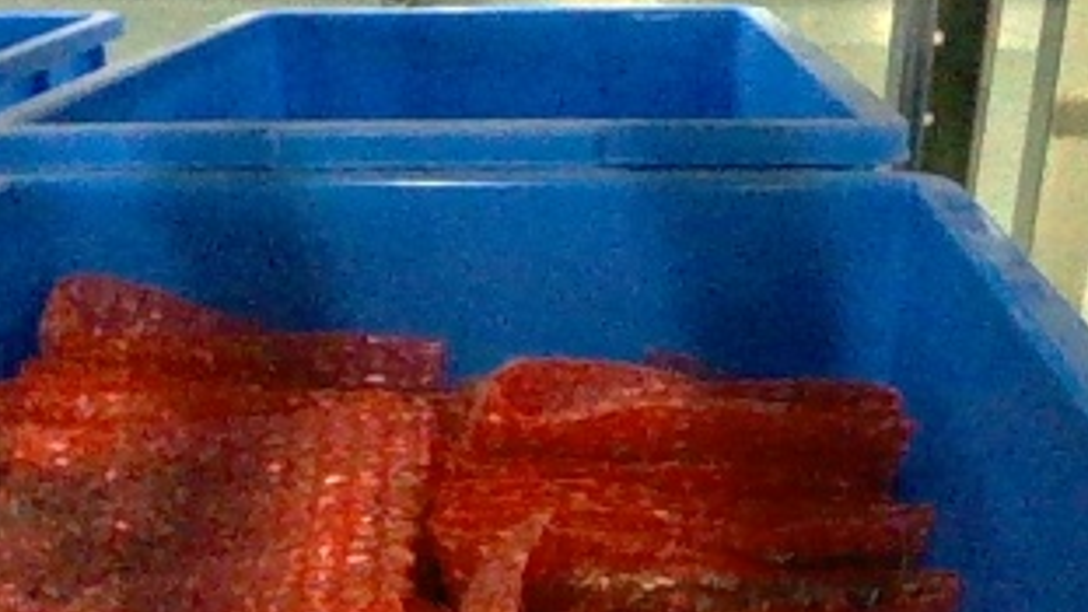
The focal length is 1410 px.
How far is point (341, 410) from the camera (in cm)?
44.3
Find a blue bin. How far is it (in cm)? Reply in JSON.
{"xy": [425, 92], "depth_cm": 94.7}
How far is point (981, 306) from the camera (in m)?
0.396
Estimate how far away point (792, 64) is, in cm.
71.4
